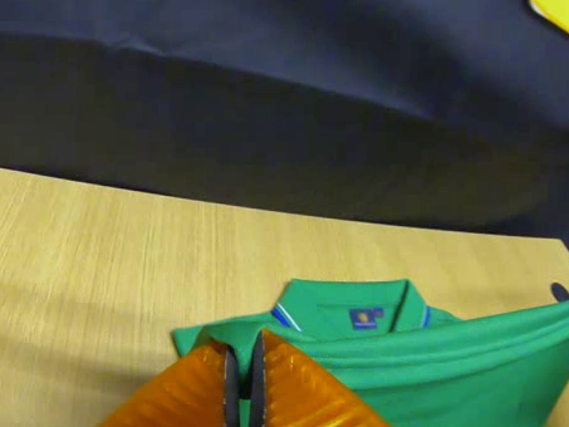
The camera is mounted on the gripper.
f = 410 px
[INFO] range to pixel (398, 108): 38cm
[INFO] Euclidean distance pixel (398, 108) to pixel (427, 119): 4cm
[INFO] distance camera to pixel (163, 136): 36cm
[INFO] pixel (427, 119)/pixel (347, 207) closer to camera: pixel (427, 119)
